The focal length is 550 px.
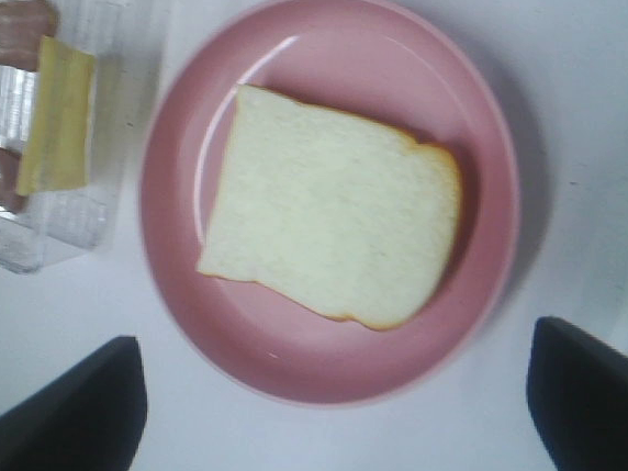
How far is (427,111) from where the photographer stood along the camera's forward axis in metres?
0.26

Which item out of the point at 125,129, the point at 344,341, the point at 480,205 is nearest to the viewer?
the point at 480,205

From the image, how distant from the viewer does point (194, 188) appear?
1.070 ft

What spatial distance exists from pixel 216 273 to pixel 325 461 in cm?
12.5

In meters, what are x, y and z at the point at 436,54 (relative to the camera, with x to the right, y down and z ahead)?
(0.055, -0.082, 0.246)

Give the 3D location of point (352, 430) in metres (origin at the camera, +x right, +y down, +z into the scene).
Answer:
(0.022, 0.109, 0.310)

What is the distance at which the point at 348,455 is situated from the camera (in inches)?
12.29

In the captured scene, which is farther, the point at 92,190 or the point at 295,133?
the point at 92,190

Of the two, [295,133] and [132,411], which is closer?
[132,411]

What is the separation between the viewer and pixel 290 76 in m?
0.29

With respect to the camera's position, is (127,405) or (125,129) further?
(125,129)

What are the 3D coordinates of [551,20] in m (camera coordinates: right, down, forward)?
(0.106, -0.096, 0.243)

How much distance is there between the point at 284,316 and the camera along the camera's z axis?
1.026ft

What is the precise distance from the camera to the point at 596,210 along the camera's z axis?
0.803 feet

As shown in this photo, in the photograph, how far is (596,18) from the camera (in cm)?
23.5

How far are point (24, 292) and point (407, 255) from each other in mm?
300

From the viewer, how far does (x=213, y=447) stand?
353 mm

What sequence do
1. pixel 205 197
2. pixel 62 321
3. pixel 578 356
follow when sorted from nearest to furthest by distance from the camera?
pixel 578 356
pixel 205 197
pixel 62 321

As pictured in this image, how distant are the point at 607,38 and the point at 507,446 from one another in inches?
7.70

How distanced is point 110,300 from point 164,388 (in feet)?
0.23

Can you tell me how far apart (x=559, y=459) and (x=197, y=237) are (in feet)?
0.83

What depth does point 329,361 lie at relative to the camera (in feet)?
0.98

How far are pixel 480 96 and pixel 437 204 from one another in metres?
0.05
